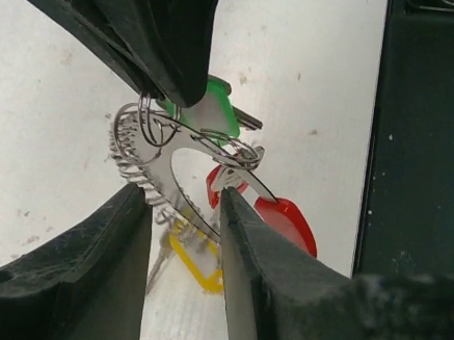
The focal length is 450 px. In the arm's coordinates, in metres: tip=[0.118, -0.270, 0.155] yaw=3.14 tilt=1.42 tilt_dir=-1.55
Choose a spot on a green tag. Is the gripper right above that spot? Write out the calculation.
Green tag: pixel (215, 111)
Spot straight below the gripper: (181, 193)
Error right in the picture: about 0.013 m
Error up in the picture: about 0.026 m
Picture right, in the arm's axes = (cos(yaw), sin(yaw)) = (cos(3.14), sin(3.14)) = (-1.000, 0.002)
Picture up, in the arm's axes = (-sin(yaw), cos(yaw)) = (-0.002, -1.000)
Move = error right * picture right + error up * picture up = 0.013 * (-1.000, 0.002) + 0.026 * (-0.002, -1.000) = (-0.013, -0.026) m
New position = tip + move = (0.118, -0.270) + (-0.013, -0.026) = (0.105, -0.296) m
Distance to move = sqrt((-0.013)^2 + (-0.026)^2) = 0.029 m
Lined up (within 0.02 m)? 0.029 >= 0.02, so no
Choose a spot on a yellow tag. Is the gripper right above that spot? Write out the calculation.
Yellow tag: pixel (195, 267)
Spot straight below the gripper: (181, 193)
Error right in the picture: about -0.016 m, ignoring height (the point only appears right of the landing spot because of the viewpoint)
Error up in the picture: about 0.016 m, ignoring height (the point only appears below the landing spot because of the viewpoint)
Picture right, in the arm's axes = (cos(yaw), sin(yaw)) = (cos(3.14), sin(3.14)) = (-1.000, 0.002)
Picture up, in the arm's axes = (-sin(yaw), cos(yaw)) = (-0.002, -1.000)
Move = error right * picture right + error up * picture up = -0.016 * (-1.000, 0.002) + 0.016 * (-0.002, -1.000) = (0.016, -0.016) m
New position = tip + move = (0.118, -0.270) + (0.016, -0.016) = (0.134, -0.286) m
Distance to move = sqrt(0.016^2 + (-0.016)^2) = 0.023 m
Lined up (within 0.02 m)? 0.023 >= 0.02, so no
